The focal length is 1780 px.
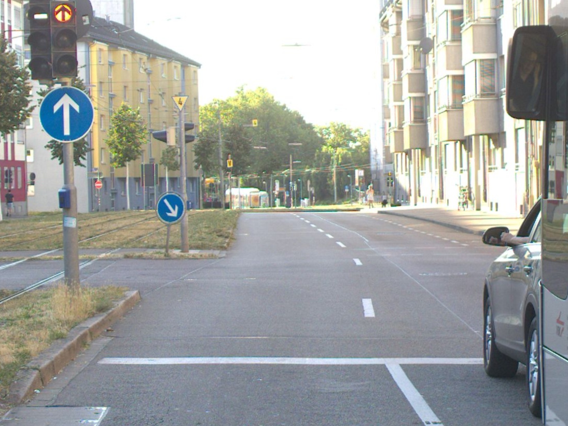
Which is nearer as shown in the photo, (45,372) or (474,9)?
(45,372)

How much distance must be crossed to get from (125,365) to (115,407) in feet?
8.53

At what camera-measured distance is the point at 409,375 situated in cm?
1466

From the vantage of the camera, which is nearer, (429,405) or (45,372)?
(429,405)

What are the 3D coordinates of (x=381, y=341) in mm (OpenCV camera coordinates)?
(963, 1259, 17546)

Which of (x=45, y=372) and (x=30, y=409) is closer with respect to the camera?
(x=30, y=409)

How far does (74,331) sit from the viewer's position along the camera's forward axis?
55.0 feet

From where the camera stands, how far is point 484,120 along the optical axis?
6712 centimetres

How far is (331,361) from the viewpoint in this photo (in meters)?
15.6

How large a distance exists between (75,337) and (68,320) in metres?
2.35

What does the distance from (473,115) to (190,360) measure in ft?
197

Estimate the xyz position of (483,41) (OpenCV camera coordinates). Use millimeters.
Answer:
(7486, -6375, 66680)

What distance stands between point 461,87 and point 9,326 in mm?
57871

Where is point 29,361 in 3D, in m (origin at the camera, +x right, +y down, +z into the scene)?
(-2.06, 1.19, 14.37)

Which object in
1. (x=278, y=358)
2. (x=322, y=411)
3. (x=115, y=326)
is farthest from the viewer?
(x=115, y=326)

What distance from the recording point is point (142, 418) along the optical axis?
11.9 m

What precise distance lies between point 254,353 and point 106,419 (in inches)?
175

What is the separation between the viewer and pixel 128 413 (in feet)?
40.6

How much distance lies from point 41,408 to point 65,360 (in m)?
1.92

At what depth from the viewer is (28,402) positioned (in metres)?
12.6

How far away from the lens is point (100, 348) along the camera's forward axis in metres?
16.5

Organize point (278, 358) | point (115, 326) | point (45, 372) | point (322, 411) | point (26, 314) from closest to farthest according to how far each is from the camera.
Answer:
point (322, 411)
point (45, 372)
point (278, 358)
point (115, 326)
point (26, 314)

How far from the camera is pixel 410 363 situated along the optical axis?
50.6ft
